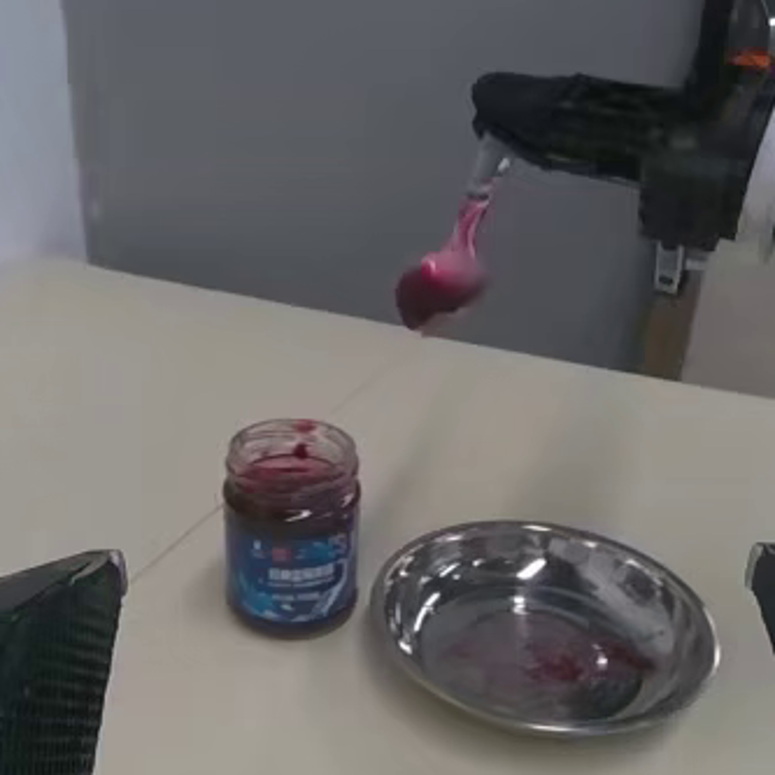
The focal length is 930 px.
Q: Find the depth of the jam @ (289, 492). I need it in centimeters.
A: about 34.9 cm
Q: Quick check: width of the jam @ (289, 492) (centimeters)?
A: about 5.1 cm
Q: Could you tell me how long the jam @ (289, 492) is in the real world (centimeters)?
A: about 8.6 cm
